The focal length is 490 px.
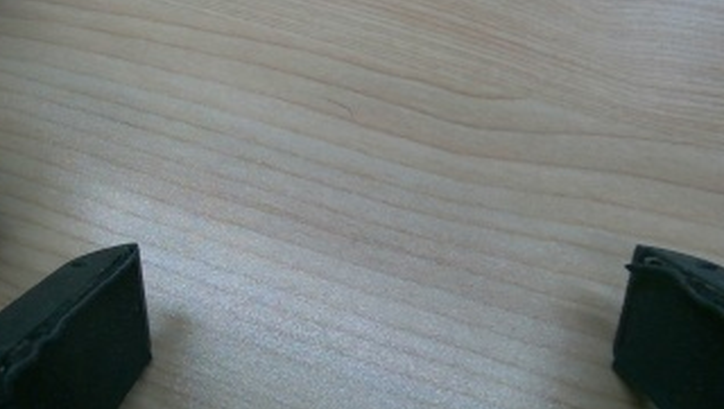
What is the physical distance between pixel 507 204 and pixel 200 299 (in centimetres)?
7.1

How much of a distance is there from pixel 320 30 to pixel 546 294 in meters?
0.091

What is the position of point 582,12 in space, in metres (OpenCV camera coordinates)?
(0.062, -0.054, 0.145)

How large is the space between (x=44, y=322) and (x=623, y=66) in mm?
143

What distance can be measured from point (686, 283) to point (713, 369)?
0.012 meters

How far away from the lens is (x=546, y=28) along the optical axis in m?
0.142

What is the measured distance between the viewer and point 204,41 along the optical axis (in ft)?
0.443

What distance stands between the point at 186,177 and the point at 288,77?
0.125ft

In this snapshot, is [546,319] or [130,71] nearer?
[546,319]

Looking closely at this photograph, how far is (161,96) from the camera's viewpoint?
125 millimetres

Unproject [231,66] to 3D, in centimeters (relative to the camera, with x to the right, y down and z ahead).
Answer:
(-3.5, -3.7, 13.1)

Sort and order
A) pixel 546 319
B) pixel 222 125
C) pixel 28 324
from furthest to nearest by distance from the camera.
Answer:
pixel 222 125
pixel 546 319
pixel 28 324

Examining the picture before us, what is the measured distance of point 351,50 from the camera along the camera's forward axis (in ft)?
0.443

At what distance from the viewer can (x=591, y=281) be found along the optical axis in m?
0.105

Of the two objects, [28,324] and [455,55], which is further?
[455,55]

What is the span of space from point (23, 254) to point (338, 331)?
2.79 inches

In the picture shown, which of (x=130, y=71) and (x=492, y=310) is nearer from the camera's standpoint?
(x=492, y=310)

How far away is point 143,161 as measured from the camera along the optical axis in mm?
115

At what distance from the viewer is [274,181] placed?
0.374 ft

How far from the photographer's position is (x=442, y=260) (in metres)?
0.106

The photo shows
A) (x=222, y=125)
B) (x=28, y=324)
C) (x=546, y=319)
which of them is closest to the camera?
(x=28, y=324)

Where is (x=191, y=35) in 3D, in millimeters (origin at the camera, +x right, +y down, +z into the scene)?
(-47, -47, 136)

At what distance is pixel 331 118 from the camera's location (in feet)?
0.405
